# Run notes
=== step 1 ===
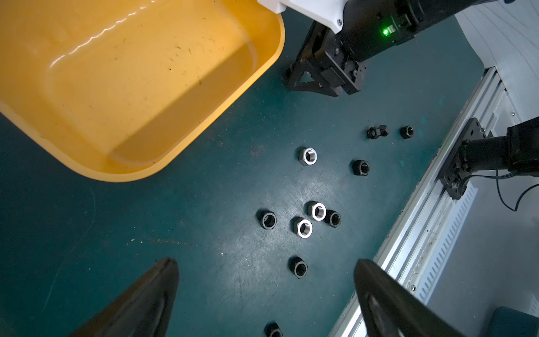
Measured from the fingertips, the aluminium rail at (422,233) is 16.1 in away.
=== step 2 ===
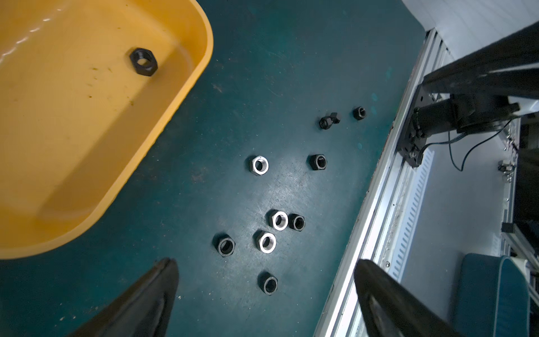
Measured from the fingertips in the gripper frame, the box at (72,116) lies 7.6 in left, 1.7 in up and 4.9 in forward.
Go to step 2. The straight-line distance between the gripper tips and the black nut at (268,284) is 7.3 in.
